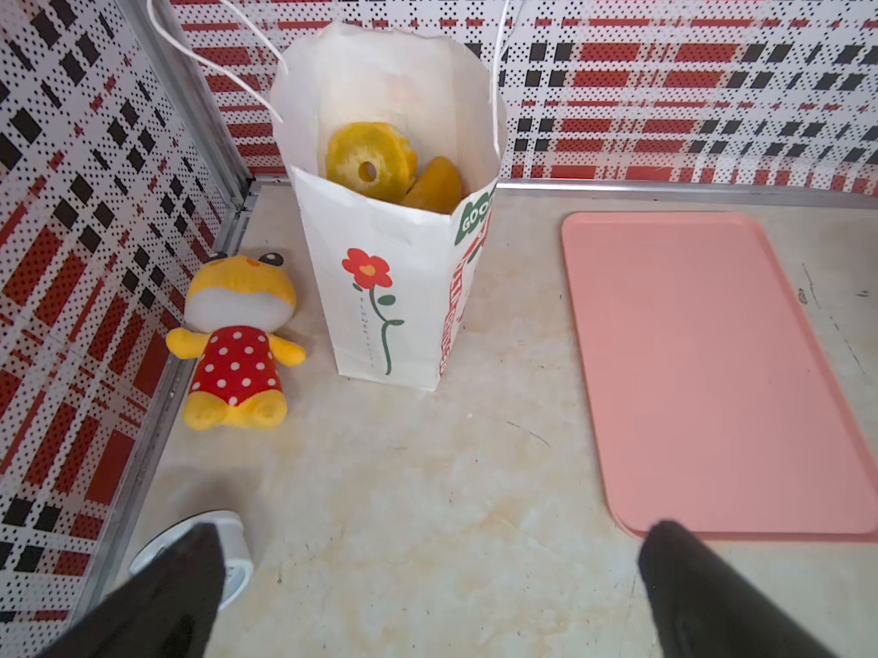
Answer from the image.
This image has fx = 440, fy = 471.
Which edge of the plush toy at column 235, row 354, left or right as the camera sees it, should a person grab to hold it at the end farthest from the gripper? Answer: left
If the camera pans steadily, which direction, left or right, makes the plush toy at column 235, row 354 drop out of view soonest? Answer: right
